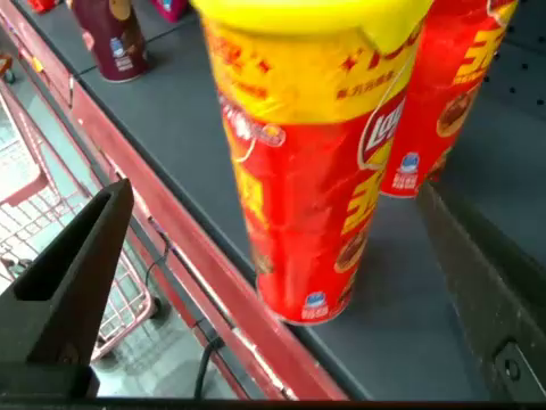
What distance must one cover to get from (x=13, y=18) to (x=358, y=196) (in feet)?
2.401

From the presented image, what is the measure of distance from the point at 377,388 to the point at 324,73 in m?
0.204

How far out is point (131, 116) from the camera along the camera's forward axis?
0.408 metres

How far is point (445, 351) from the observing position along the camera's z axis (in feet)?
0.792

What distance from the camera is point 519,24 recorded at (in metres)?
0.326

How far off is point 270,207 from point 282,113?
0.052 m

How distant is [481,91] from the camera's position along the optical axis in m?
0.375

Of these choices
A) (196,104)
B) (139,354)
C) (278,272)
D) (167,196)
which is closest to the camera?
(278,272)

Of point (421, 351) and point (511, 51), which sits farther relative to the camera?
point (511, 51)

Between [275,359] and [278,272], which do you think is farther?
[275,359]

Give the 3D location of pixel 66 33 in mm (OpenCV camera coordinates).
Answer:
(-311, -258, 534)

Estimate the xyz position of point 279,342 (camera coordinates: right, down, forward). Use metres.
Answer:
(0.004, 0.095, 0.258)

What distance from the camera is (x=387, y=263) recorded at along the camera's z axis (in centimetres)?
27.6

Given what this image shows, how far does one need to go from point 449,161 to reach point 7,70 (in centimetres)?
259.3

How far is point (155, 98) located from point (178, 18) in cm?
17.4

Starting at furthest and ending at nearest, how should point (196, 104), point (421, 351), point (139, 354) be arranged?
point (139, 354) > point (196, 104) > point (421, 351)

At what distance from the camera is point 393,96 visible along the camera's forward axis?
0.114m

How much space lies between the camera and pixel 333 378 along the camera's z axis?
237mm

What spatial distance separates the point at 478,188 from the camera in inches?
12.17

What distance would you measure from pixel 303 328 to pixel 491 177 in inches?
7.78

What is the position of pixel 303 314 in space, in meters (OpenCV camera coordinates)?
(0.018, 0.067, 0.231)

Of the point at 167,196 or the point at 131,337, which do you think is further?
the point at 131,337

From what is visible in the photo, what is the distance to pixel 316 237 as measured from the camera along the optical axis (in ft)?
0.531
